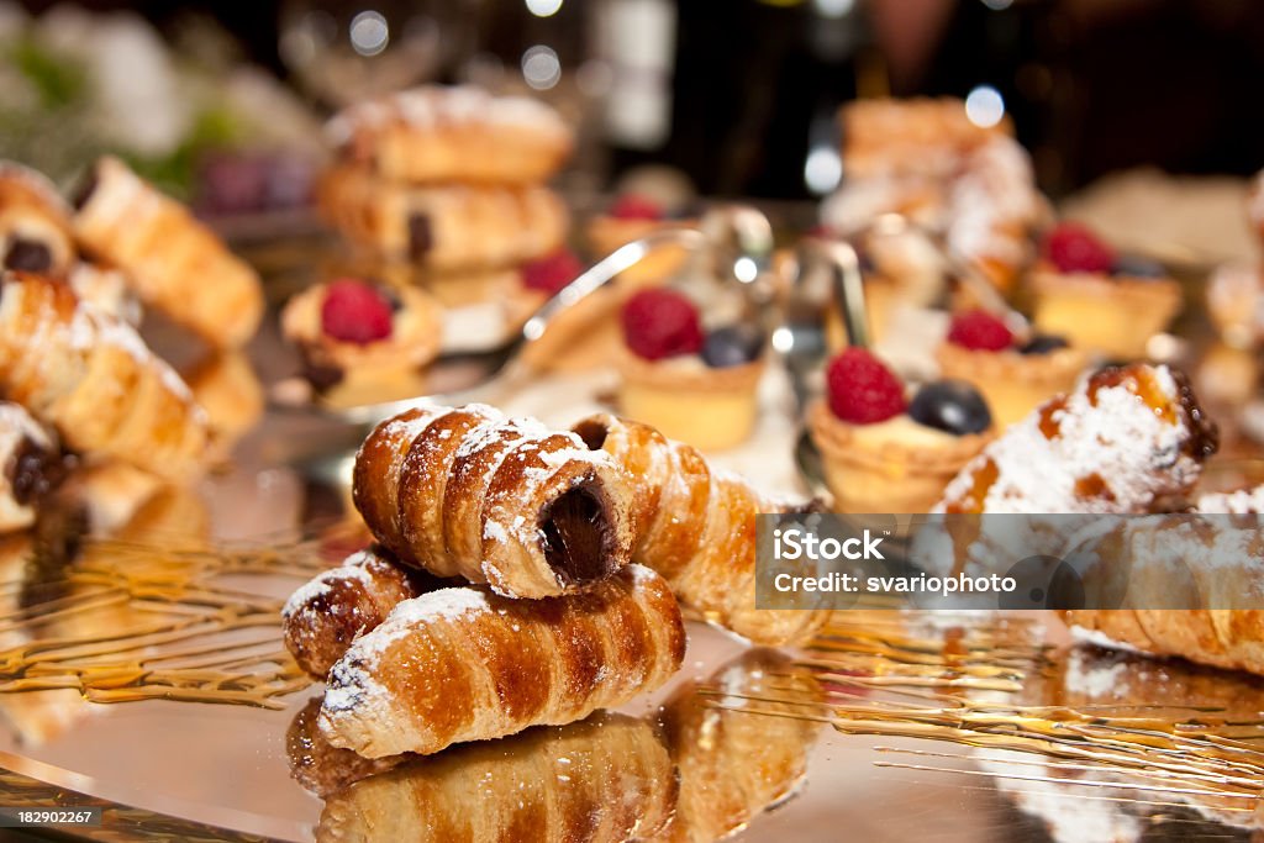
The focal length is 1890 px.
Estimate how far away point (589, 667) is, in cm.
38.3
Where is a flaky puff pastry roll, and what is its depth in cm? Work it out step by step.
Position in the image: (499, 664)
Opposite edges: (325, 704), (681, 623)
Size in the image = √((681 − 325)² + (704 − 623)²) = 365 px
True size ≈ 7.3 cm
Depth = focal length × true size / size in the image = 1890 × 7.3 / 365 = 37.8 cm
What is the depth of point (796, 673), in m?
0.426
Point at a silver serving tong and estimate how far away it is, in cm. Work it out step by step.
Position in the image: (509, 364)
Opposite edges: (346, 421), (767, 220)
Size in the image = √((767 − 346)² + (421 − 220)²) = 467 px
True size ≈ 16.1 cm
Depth = focal length × true size / size in the image = 1890 × 16.1 / 467 = 65.2 cm
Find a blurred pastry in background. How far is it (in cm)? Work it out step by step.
Position in the image: (1094, 449)
Opposite edges: (939, 505), (1205, 414)
Size in the image = √((1205 − 939)² + (505 − 414)²) = 281 px
True size ≈ 6.6 cm
Depth = focal length × true size / size in the image = 1890 × 6.6 / 281 = 44.4 cm
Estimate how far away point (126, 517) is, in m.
0.512
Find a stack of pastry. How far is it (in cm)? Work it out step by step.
Position in the image: (520, 579)
Opposite edges: (288, 643), (767, 507)
Size in the image = √((767 − 288)² + (643 − 507)²) = 498 px
True size ≈ 10.1 cm
Depth = focal length × true size / size in the image = 1890 × 10.1 / 498 = 38.3 cm
